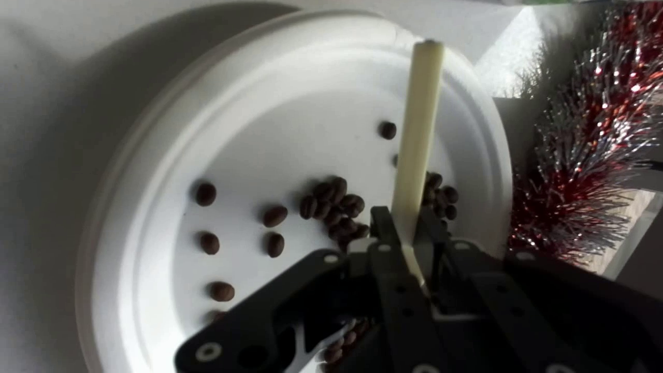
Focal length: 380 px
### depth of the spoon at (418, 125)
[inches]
It's about 5.5 in away.

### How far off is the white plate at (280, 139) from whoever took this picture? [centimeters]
Estimated at 16.3 cm.

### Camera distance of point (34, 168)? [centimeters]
Depth: 12.5 cm.

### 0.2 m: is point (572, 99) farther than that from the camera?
Yes

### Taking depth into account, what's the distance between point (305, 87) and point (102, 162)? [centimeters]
Just about 8.2 cm.

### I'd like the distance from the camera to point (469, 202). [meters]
It's 0.237 m away.

